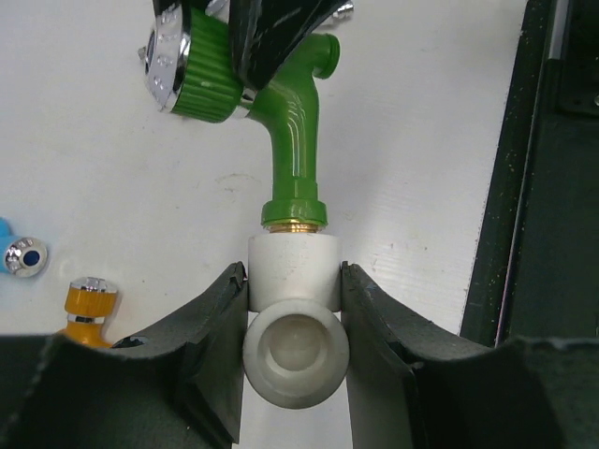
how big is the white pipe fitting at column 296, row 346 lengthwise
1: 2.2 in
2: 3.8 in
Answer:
1
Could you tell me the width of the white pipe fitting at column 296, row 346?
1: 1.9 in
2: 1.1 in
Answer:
2
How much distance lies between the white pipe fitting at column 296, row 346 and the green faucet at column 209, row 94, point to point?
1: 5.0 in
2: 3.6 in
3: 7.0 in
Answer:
2
